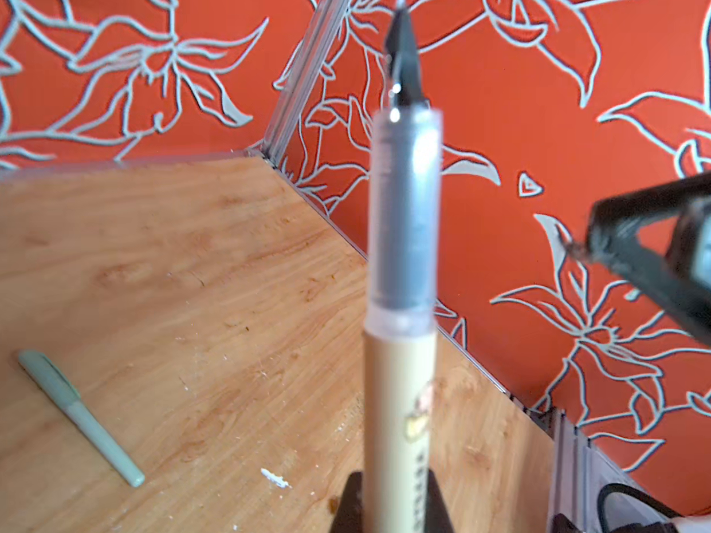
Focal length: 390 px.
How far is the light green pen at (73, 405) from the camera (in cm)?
30.6
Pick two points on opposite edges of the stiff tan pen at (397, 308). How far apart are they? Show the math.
Physical size ≈ 1.0 cm
Edges: (367, 308), (432, 309)
Apparent size = √((432 − 367)² + (309 − 308)²) = 65 px
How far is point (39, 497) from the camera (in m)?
0.265
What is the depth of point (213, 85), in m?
0.597
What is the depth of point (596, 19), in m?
0.524
